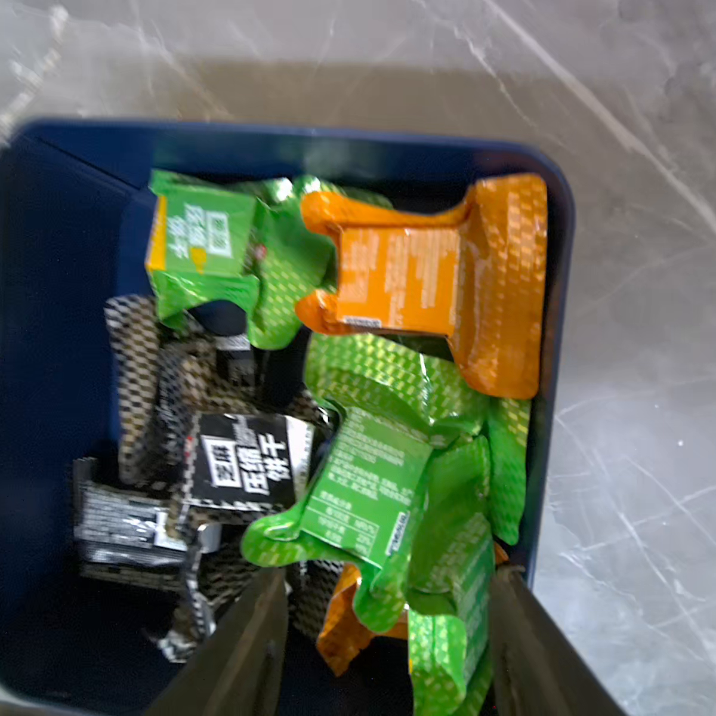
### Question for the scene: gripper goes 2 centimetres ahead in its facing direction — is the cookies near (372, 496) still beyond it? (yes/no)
Yes

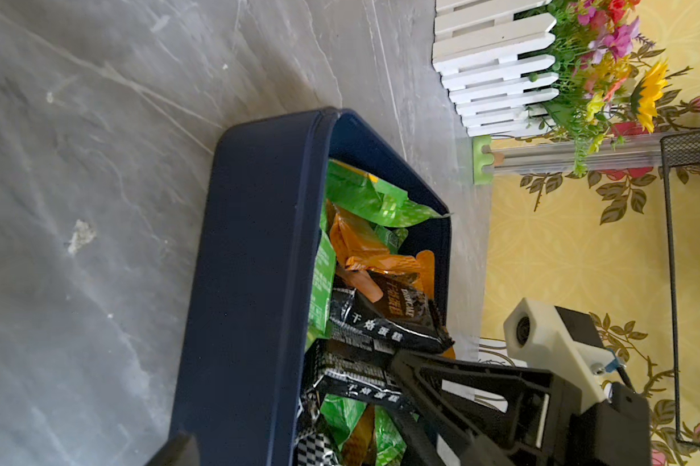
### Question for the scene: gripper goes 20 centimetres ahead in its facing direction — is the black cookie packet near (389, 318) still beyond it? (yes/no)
No

